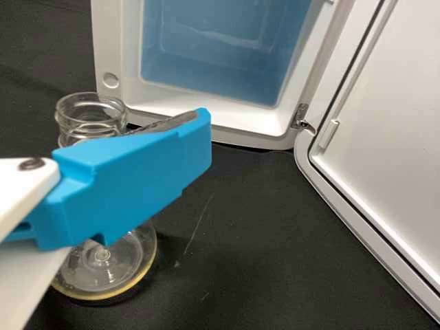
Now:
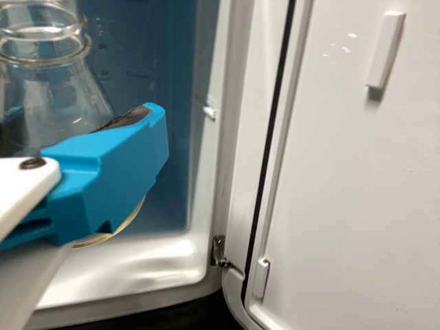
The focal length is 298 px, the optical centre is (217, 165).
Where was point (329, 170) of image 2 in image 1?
[410, 48]
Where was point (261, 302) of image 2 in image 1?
[323, 152]
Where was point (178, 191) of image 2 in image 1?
[274, 79]
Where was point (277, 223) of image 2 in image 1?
[355, 91]
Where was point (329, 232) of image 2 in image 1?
[393, 96]
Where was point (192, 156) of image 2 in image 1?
[299, 43]
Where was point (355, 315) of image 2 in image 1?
[391, 156]
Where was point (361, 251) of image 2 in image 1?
[411, 109]
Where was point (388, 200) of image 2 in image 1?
out of view
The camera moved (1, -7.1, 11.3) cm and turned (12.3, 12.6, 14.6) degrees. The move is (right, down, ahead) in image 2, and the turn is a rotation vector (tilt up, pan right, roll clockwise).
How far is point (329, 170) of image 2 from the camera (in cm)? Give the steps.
Same point in image 1: (410, 48)
Lens distortion: small
Without the rotation = (410, 48) rotated by (-12.3, -12.6, -14.6) degrees = (297, 94)
Disparity in y = 94 - 170 = -76 px
Pixels from centre = 94 - 165 = -71 px
Depth = (focal length * move down - pixels from centre * move ahead) / disparity = (298 * (-7.1) - (-71) * 11.3) / (-76) = (-2115.8 - (-802.3)) / (-76) = -1313.5 / (-76) = 17.3 cm
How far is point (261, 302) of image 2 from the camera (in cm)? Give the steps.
Same point in image 1: (323, 152)
Lens distortion: small
Without the rotation = (323, 152) rotated by (-12.3, -12.6, -14.6) degrees = (256, 198)
Disparity in y = 198 - 302 = -104 px
Pixels from centre = 198 - 165 = 33 px
Depth = (focal length * move down - pixels from centre * move ahead) / disparity = (298 * (-7.1) - 33 * 11.3) / (-104) = (-2115.8 - 372.9) / (-104) = -2488.7 / (-104) = 23.9 cm
